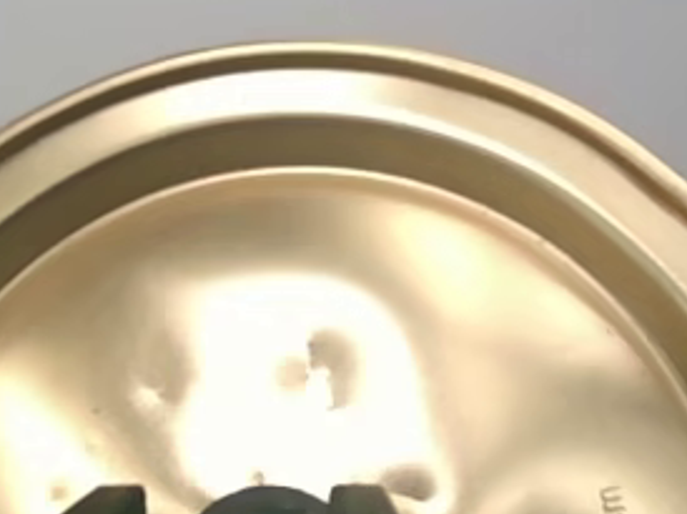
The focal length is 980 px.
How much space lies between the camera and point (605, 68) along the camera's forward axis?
433 millimetres

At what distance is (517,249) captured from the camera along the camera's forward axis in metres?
0.147

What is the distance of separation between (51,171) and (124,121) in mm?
13

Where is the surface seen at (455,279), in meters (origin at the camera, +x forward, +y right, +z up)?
(0.146, 0.017, -0.003)

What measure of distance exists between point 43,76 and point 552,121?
12.32 inches

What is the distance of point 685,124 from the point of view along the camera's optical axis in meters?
0.440

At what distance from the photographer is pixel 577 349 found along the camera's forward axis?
142 millimetres

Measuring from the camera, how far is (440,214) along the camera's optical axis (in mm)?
148

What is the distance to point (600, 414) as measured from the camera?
0.140 metres

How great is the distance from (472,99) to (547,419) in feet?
0.157

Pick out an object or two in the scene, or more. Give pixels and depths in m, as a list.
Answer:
- lid (527, 314): 0.144 m

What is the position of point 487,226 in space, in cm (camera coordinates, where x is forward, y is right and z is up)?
(14.8, 2.2, 0.4)

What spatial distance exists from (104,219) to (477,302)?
5.9 cm

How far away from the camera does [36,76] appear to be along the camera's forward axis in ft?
1.337

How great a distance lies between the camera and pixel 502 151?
142 millimetres
